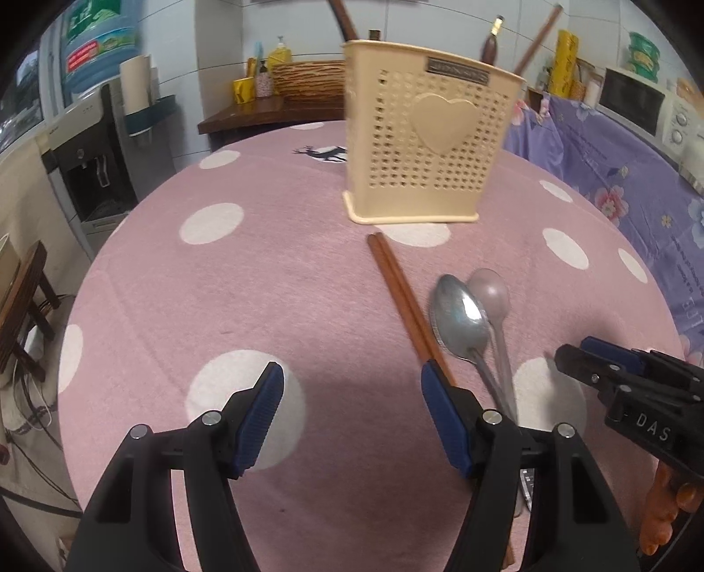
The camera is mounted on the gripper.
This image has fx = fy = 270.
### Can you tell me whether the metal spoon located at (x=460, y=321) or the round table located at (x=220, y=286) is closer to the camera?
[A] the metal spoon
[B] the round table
[A] the metal spoon

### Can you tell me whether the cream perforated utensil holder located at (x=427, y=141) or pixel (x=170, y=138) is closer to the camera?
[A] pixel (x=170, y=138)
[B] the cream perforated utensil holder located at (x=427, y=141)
[B] the cream perforated utensil holder located at (x=427, y=141)

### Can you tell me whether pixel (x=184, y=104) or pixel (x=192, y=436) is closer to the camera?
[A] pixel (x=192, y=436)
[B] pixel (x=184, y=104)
[A] pixel (x=192, y=436)

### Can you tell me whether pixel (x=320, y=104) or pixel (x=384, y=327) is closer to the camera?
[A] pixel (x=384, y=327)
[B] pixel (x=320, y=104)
[A] pixel (x=384, y=327)

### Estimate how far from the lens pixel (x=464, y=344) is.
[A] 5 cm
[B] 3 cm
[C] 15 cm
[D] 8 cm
[C] 15 cm

